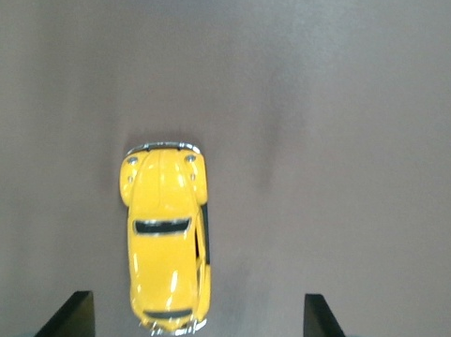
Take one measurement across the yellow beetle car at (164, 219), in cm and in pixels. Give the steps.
Physical size ≈ 10.7 cm
Opposite edges: (161, 142), (169, 334)
Size in pixels = √((169 - 161)² + (334 - 142)²) = 192 px
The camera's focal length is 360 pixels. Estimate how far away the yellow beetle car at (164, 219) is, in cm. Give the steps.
Depth = focal length × physical size / size in pixels = 360 × 10.7 / 192 = 20.1 cm
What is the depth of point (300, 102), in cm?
20.8
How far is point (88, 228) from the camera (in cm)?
21.4
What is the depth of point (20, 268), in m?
0.215
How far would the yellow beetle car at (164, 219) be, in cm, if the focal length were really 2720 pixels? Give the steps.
Depth = focal length × physical size / size in pixels = 2720 × 10.7 / 192 = 151.6 cm
